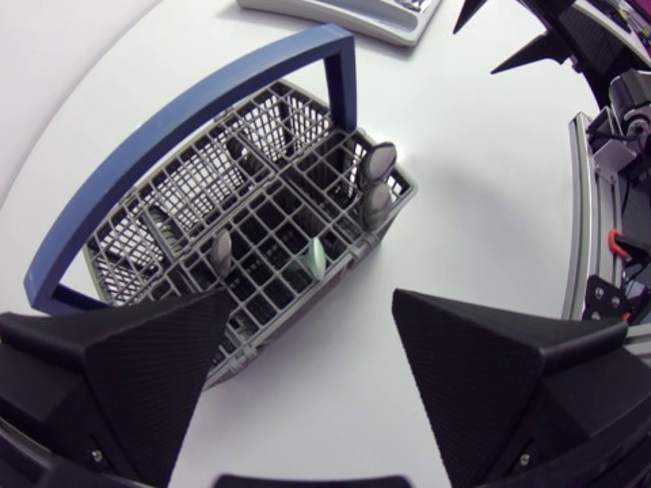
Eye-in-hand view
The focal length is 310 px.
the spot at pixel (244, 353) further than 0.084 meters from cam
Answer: Yes.
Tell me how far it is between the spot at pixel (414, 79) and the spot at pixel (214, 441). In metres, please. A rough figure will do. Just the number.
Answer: 0.51
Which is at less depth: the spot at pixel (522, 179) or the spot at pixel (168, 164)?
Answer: spot at pixel (168, 164)
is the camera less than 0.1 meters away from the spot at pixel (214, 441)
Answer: No.
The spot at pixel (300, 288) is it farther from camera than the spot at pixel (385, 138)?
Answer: No.
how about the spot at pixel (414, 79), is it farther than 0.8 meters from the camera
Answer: No.
